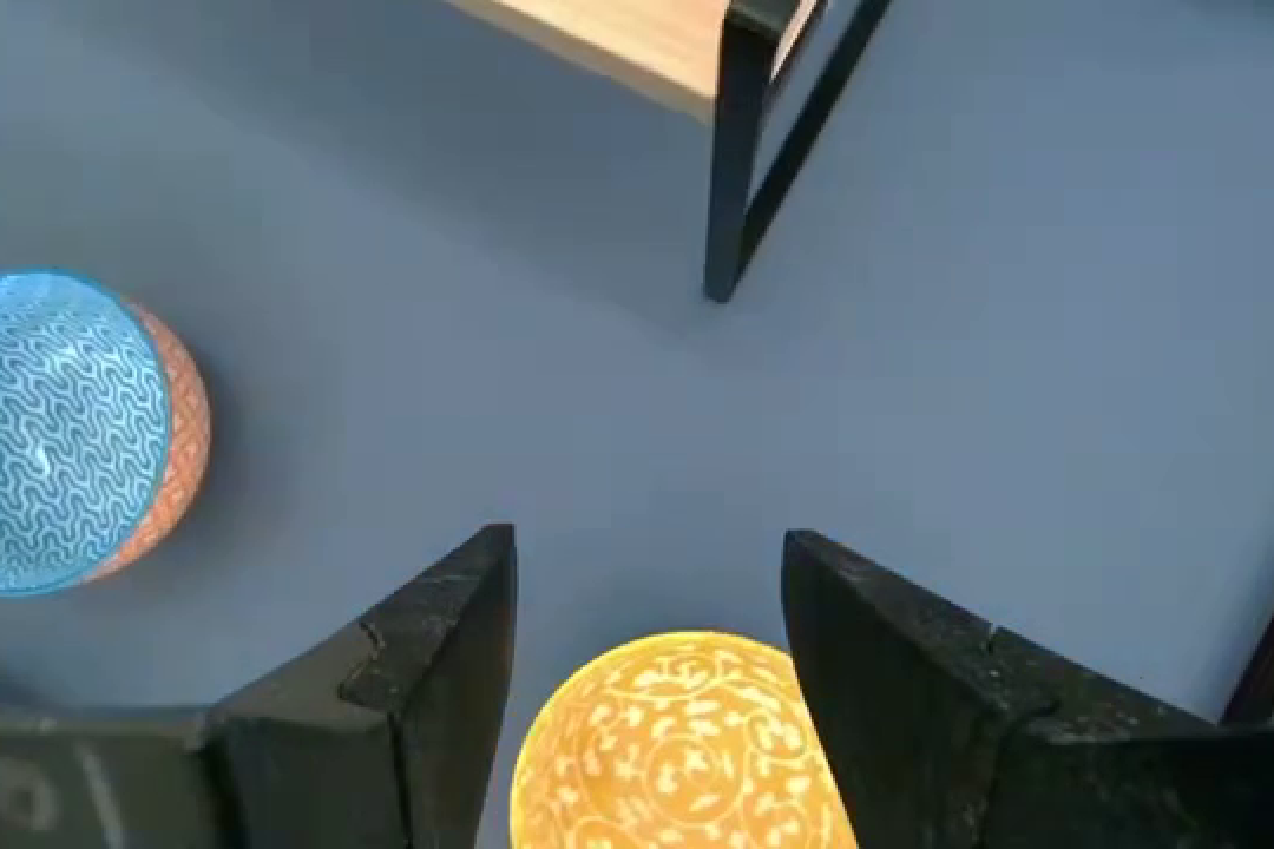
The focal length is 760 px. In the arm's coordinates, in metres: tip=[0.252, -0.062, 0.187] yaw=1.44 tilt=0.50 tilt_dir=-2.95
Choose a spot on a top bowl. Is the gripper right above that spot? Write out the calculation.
Top bowl: pixel (41, 420)
Going straight down, the gripper lands at: (691, 532)
Gap right in the image ≈ -0.241 m
Gap up in the image ≈ 0.040 m
Image right, in the arm's axes = (cos(yaw), sin(yaw)) = (cos(1.44), sin(1.44)) = (0.130, 0.991)
Image up, in the arm's axes = (-sin(yaw), cos(yaw)) = (-0.991, 0.130)
Move = gap right × image right + gap up × image up = -0.241 × (0.130, 0.991) + 0.040 × (-0.991, 0.130) = (-0.071, -0.234) m
New position = tip + move = (0.252, -0.062) + (-0.071, -0.234) = (0.181, -0.296) m
Distance to move = √((-0.071)² + (-0.234)²) = 0.245 m
Lined up (within 0.02 m)? 0.245 ≥ 0.02, so no
